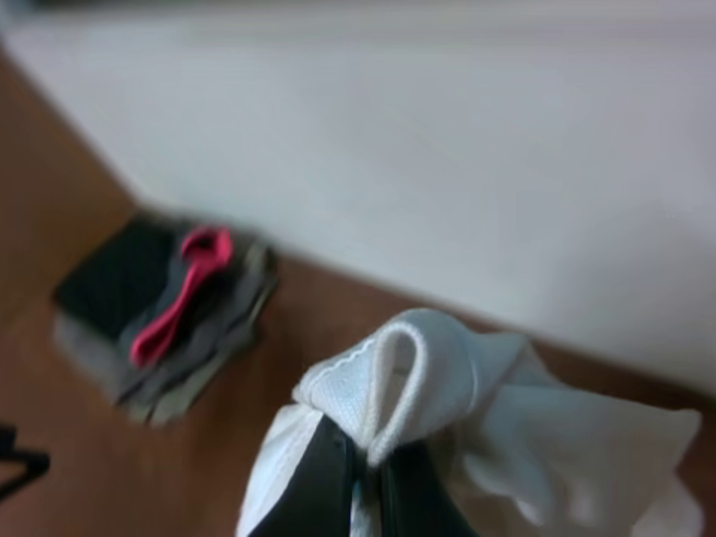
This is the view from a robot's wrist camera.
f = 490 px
The photo places point [26, 506] at a depth of 63 centimeters.
In camera coordinates, point [415, 507] has a depth of 6 centimeters.
The camera depth at point [197, 234] is 69 centimeters.
From where the picture was taken, point [589, 325] is about 47 centimeters away.
Of point [143, 463] and point [388, 406], the lower depth value goes to point [388, 406].
